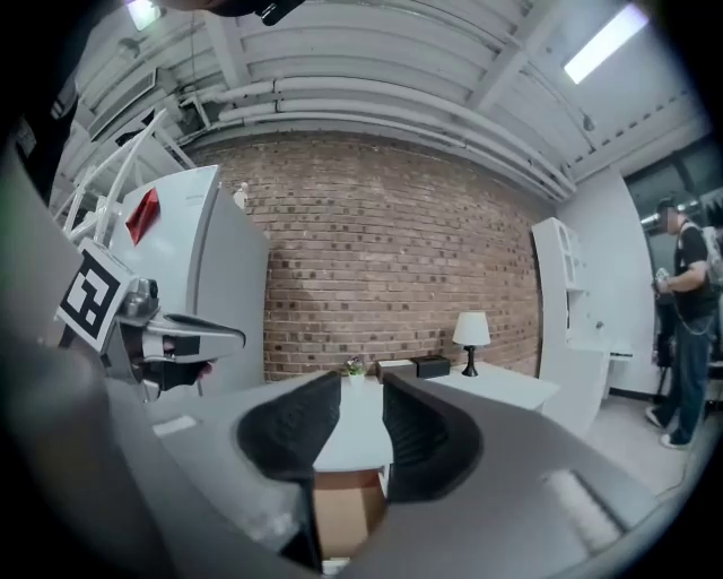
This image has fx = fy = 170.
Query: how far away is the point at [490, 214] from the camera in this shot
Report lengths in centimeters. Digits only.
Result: 123.7
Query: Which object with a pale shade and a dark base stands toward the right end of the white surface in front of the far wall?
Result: A table lamp
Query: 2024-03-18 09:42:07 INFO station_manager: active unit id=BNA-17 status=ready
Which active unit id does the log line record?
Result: The active unit id is BNA-17.
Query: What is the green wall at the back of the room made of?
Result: The wall is reddish-brown, made of brick.
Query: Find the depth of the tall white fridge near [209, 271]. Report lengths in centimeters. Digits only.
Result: 39.2
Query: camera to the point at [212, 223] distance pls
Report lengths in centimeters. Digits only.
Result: 38.2
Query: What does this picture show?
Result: A fisheye view past a gripper's black fingers shows a room with a brick wall, white furniture, pipes along the ceiling and a person standing at the right.
